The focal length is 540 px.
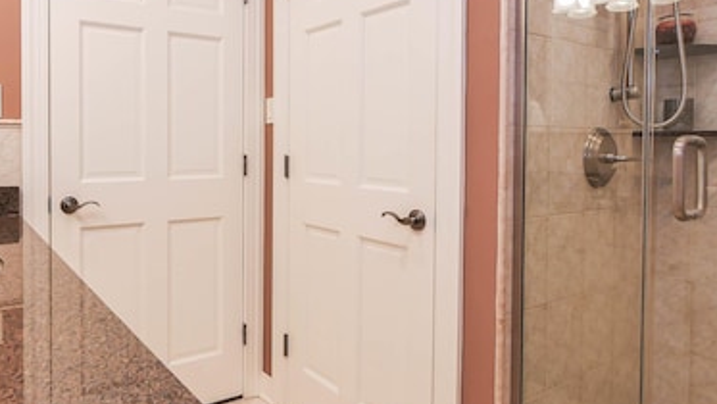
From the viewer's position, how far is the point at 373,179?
1852mm

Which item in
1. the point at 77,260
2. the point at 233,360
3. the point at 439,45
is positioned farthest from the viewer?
the point at 233,360

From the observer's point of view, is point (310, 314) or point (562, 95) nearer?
point (562, 95)

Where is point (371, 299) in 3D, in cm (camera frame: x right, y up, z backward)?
(3, -33, -190)

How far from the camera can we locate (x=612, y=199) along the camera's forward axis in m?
1.72

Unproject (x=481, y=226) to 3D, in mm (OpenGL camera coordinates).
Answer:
(321, -61, -1571)

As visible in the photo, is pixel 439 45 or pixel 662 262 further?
pixel 662 262

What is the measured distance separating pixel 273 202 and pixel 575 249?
1148 mm

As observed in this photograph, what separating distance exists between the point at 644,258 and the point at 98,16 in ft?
6.60

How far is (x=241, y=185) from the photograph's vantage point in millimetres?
2290

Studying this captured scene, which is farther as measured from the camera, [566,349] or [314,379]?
[314,379]

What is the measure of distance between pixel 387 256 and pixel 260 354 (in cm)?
95

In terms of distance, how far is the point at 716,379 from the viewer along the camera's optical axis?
2066 mm

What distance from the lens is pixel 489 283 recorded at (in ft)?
5.14

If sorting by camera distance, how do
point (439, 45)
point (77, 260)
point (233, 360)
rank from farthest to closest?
point (233, 360), point (77, 260), point (439, 45)

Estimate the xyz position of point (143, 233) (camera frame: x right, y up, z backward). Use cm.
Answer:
(-87, -13, -205)

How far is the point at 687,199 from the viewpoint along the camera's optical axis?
198cm

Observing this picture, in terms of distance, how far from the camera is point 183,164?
2124 mm

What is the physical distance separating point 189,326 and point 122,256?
0.43 metres

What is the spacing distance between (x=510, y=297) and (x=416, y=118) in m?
0.57

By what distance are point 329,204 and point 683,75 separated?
1.24m

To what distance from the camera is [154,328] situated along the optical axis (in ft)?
6.92

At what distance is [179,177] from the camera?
2.12 m
